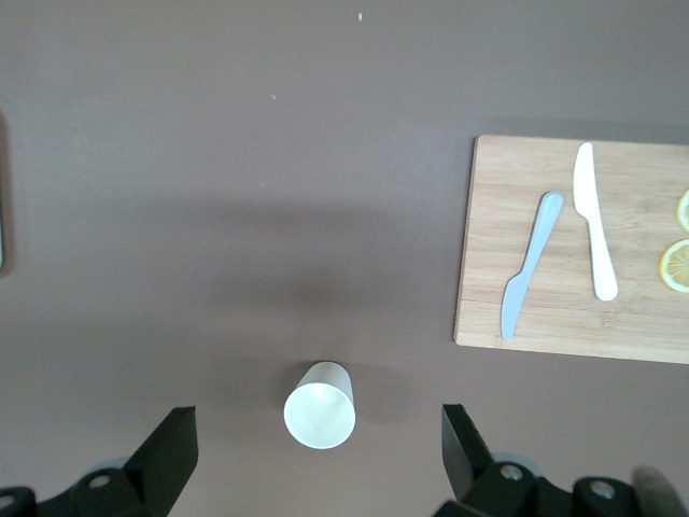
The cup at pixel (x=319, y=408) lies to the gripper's left.
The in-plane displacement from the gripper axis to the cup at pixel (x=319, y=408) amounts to 2 cm to the left and 15 cm down.
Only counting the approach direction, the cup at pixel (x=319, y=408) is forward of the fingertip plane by 30 cm.
